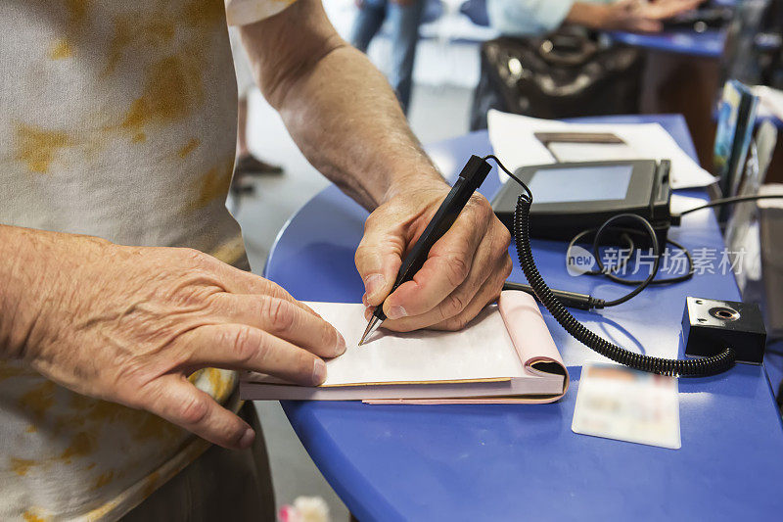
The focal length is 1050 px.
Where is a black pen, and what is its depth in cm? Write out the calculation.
Pixel: (436, 230)
Edges: (359, 344), (483, 160)
Size in pixels = sqrt((483 - 359)**2 + (344 - 160)**2) = 222 px
Real size ~ 14.6 cm
Depth = focal length * real size / size in pixels = 1050 * 14.6 / 222 = 69.1 cm
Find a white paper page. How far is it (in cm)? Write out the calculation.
Pixel: (634, 135)
Edges: (489, 131), (713, 176)
Size in pixels = sqrt((713 - 489)**2 + (176 - 131)**2) = 228 px
Real size ~ 23.3 cm
Depth = focal length * real size / size in pixels = 1050 * 23.3 / 228 = 107.3 cm
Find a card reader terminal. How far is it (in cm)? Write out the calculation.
Pixel: (590, 197)
Edges: (492, 203), (668, 193)
Size in pixels = sqrt((668 - 492)**2 + (203 - 193)**2) = 176 px
Real size ~ 14.5 cm
Depth = focal length * real size / size in pixels = 1050 * 14.5 / 176 = 86.5 cm
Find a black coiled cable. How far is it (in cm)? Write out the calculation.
Pixel: (579, 328)
Edges: (483, 158), (703, 375)
Size in pixels = sqrt((703 - 483)**2 + (375 - 158)**2) = 309 px
Real size ~ 19.9 cm
Depth = focal length * real size / size in pixels = 1050 * 19.9 / 309 = 67.6 cm
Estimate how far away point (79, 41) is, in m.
0.660
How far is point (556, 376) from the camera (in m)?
0.633
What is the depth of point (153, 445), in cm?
72.6
